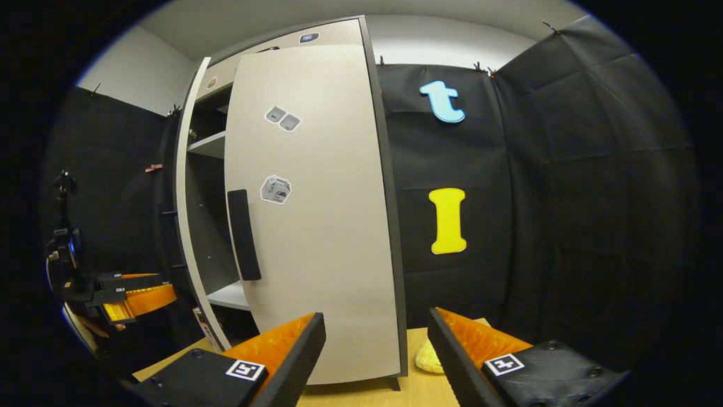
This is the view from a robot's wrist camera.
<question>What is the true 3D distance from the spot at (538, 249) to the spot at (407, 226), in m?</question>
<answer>0.610 meters</answer>
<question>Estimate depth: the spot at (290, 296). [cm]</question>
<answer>34.4 centimeters</answer>
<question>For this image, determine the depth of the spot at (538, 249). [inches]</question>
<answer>28.4 inches</answer>
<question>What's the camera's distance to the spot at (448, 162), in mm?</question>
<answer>893 millimeters</answer>
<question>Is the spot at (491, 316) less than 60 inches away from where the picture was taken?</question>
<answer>yes</answer>
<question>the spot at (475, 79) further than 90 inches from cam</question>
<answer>no</answer>
